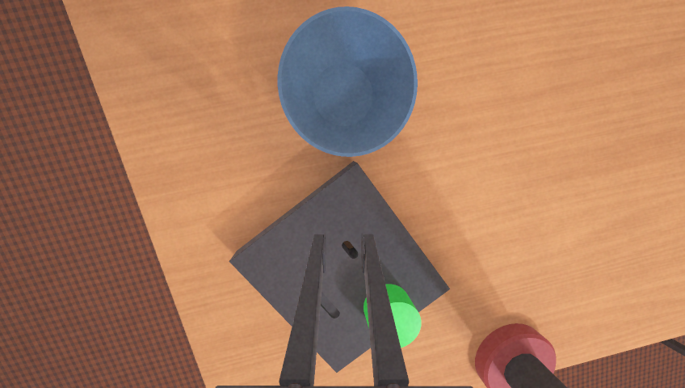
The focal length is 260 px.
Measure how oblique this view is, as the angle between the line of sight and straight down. 13 degrees
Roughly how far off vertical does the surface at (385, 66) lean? 33 degrees
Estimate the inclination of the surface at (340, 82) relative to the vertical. 90 degrees
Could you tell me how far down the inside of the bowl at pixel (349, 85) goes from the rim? 4.1 centimetres
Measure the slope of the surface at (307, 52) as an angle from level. 60 degrees
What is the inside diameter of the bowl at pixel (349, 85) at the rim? 10.0 centimetres
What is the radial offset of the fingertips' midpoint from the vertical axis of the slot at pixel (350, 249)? 3.4 centimetres
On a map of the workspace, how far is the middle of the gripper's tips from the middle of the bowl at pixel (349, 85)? 10.9 centimetres
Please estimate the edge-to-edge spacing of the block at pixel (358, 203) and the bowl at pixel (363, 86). 1.6 centimetres
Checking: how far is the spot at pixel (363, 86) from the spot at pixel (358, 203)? 10.5 centimetres
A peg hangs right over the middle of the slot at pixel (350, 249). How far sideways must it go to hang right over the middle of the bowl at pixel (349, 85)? 14.0 centimetres
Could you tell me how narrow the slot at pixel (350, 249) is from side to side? 0.9 centimetres
